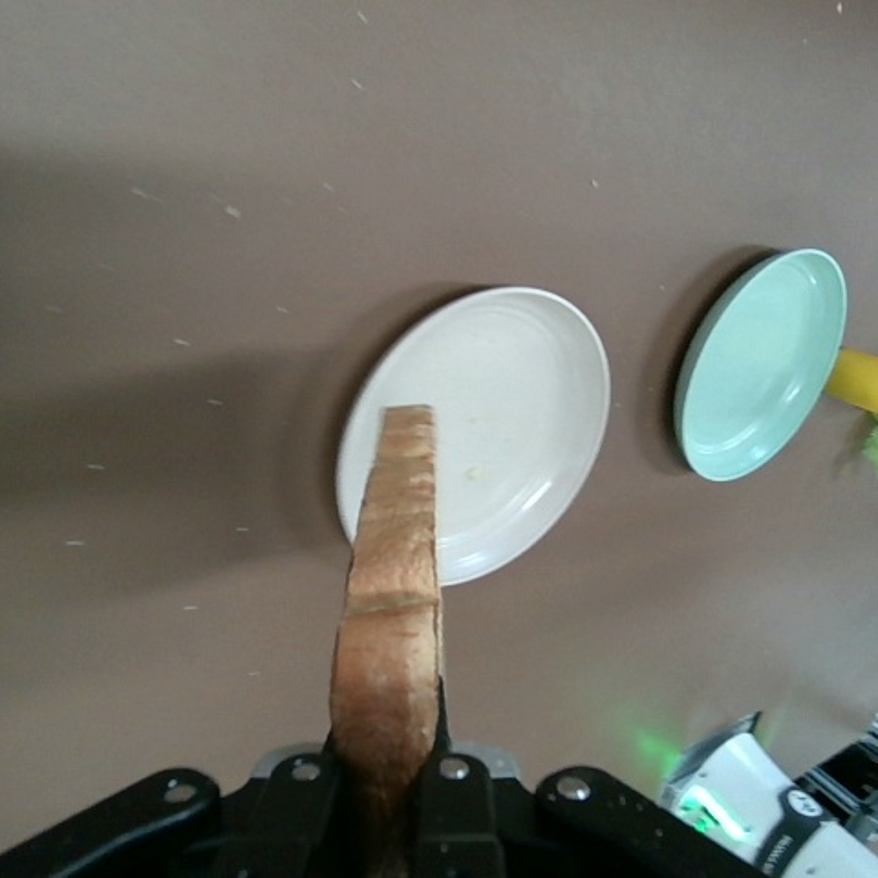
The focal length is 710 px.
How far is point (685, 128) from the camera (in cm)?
44.8
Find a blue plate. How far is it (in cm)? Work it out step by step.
Position in the image: (765, 348)
Edge pixels: (695, 469), (825, 252)
Apparent size = sqrt((825 - 695)^2 + (469 - 252)^2) = 253 px
Real size ≈ 19.7 cm
Depth = focal length * real size / apparent size = 710 * 19.7 / 253 = 55.3 cm
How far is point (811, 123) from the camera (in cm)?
51.4
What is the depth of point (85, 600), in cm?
36.0
